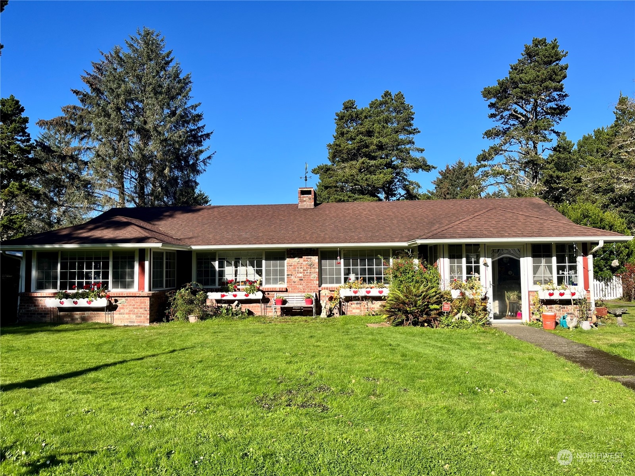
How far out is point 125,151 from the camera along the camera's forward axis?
96.7 feet

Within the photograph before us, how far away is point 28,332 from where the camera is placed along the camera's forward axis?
441 inches

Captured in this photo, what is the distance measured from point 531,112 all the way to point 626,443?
99.3ft

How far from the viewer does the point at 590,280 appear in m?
11.9

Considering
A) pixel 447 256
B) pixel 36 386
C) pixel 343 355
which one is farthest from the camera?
pixel 447 256

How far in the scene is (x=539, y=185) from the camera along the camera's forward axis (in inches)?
1029

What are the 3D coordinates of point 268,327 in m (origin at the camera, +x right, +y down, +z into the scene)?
(-1.43, 2.59, 11.86)

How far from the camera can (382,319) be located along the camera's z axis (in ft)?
42.2

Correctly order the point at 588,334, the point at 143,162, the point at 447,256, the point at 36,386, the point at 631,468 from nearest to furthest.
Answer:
the point at 631,468 → the point at 36,386 → the point at 588,334 → the point at 447,256 → the point at 143,162

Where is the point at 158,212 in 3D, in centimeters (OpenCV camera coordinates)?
(-747, -118, 1916)

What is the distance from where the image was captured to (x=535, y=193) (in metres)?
26.0

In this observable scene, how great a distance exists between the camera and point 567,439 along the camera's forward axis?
13.8ft

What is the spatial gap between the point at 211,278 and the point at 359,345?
8128 millimetres

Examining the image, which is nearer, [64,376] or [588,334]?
[64,376]

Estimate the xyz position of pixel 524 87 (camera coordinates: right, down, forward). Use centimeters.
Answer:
(1434, -1044, 2825)

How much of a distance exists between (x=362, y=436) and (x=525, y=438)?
1.70 m

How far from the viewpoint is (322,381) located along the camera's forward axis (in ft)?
20.2

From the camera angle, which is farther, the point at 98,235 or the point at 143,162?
the point at 143,162

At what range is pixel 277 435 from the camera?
431cm

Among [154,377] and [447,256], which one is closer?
[154,377]

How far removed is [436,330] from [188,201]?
1010 inches

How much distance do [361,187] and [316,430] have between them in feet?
96.5

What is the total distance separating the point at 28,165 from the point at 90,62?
51.0 feet
